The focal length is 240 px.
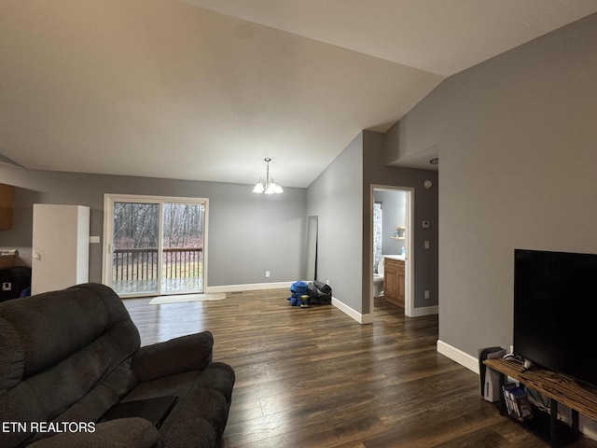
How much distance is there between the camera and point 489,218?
7.47 feet

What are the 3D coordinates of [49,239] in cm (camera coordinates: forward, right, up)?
(395, -414, -26)

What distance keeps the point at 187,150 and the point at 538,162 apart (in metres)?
4.32

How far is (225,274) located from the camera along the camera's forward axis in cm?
529

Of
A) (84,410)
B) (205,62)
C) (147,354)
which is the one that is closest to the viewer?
(84,410)

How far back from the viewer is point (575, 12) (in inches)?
65.4

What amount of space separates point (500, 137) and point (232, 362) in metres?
3.44

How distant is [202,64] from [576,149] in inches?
127

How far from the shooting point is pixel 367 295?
358cm

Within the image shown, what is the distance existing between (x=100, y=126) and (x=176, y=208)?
2.14 meters

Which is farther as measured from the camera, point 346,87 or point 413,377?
point 346,87

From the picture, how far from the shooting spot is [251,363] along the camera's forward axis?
250 cm

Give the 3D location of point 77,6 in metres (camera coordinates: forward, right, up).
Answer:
(1.86, -1.73, 1.71)

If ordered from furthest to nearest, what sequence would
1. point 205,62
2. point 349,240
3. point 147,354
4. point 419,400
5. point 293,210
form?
1. point 293,210
2. point 349,240
3. point 205,62
4. point 419,400
5. point 147,354

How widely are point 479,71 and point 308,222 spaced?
4092mm

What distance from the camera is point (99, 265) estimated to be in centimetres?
455

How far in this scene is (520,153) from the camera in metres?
2.04

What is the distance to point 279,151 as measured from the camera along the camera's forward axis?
4.05 metres

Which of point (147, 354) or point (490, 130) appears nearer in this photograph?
point (147, 354)

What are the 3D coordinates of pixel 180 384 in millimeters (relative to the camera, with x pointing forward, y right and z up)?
(1479, -736, -997)

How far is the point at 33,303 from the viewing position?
1101 millimetres

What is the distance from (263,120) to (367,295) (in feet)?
9.58
